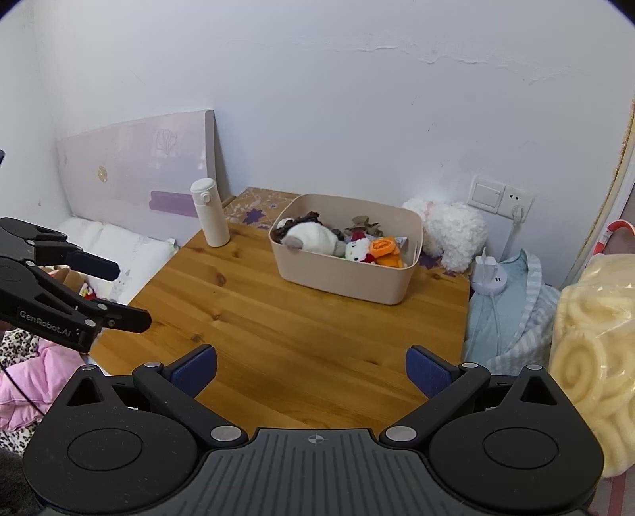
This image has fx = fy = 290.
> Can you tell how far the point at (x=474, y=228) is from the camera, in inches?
about 22.9 in
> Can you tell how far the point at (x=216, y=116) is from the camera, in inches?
about 32.8 in
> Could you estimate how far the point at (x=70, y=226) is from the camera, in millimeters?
about 1465 mm
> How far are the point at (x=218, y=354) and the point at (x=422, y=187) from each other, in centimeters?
about 64.1 cm
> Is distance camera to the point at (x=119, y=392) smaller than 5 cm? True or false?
false
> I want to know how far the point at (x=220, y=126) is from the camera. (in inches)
about 33.7 in
